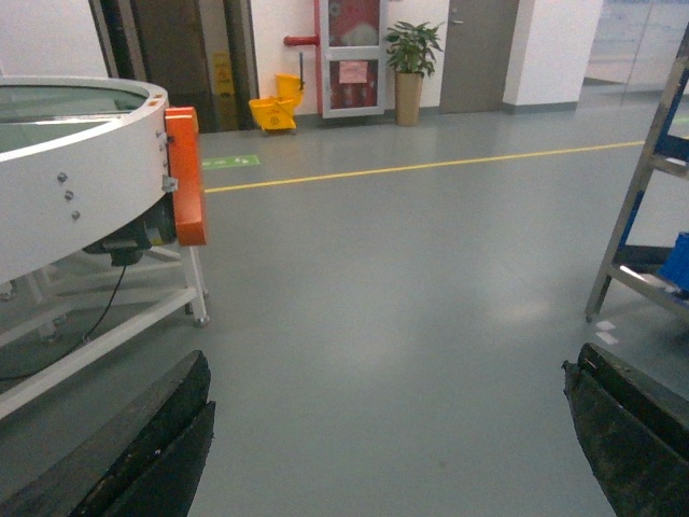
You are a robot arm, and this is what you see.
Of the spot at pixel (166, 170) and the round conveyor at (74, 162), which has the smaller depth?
The round conveyor at (74, 162).

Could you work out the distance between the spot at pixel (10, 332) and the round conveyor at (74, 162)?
Around 82.3 centimeters.

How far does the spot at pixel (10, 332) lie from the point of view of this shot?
Around 141.6 centimeters.

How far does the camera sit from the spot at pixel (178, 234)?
Around 133.4 centimeters.

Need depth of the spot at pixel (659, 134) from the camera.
Around 137.5 centimeters.

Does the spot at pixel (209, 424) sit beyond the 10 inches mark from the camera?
Nope.

